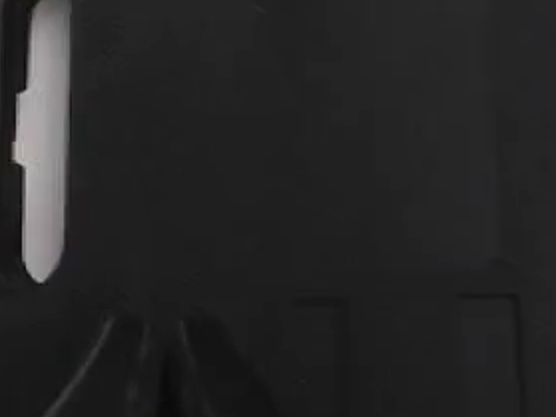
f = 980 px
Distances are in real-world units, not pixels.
(1) What is the direct line distance between the spot at pixel [214, 316] and the spot at pixel [180, 146]? A rough figure will do.
Solution: 43 millimeters
(2) depth from camera for the spot at pixel [214, 316]
A rough figure will do.
Solution: 237 millimeters
(3) camera to the spot at pixel [252, 206] distance pls
A rough figure will do.
Solution: 239 millimeters
